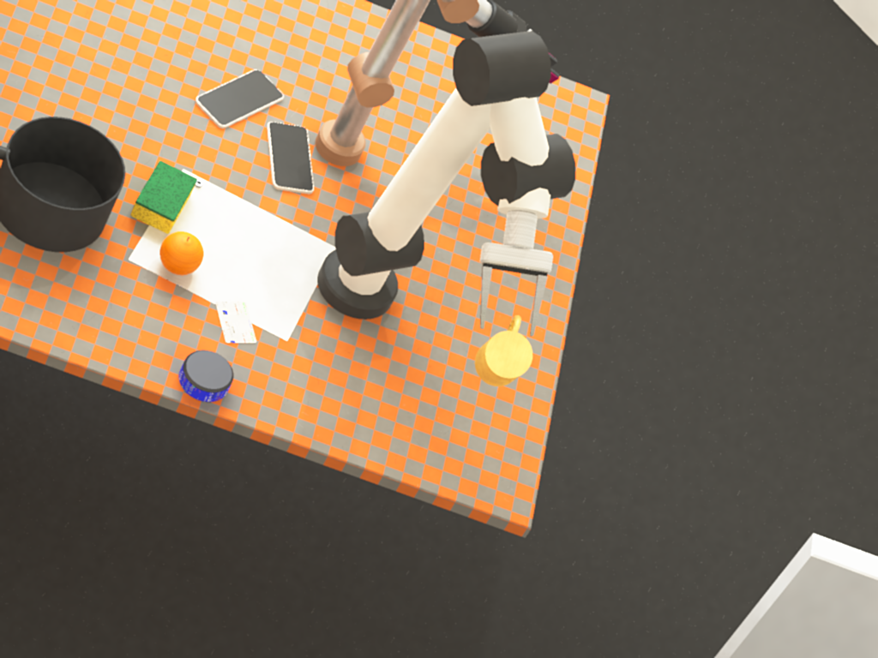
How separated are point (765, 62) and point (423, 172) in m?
2.608

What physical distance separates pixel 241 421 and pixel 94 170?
52.2 cm

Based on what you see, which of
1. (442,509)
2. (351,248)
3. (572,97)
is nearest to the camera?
(351,248)

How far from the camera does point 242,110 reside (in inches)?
195.73

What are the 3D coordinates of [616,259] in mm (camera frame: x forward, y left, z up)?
(6336, -402, 158)

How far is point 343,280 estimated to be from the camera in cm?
476.2

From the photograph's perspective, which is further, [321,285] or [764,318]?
[764,318]

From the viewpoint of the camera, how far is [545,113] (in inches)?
206.74

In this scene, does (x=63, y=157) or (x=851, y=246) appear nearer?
(x=63, y=157)

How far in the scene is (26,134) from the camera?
15.279 feet

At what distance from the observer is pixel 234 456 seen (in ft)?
18.435

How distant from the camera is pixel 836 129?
687.5 centimetres

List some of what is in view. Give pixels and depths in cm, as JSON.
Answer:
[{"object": "phone", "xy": [239, 98], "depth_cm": 498.7}, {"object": "pot", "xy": [58, 183], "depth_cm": 472.5}]

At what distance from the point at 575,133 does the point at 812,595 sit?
99.4 cm

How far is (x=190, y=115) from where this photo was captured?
16.186 ft

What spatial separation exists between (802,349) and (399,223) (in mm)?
1983

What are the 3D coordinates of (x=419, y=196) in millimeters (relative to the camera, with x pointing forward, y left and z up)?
(4543, 31, 214)

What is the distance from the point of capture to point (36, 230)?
459.6cm
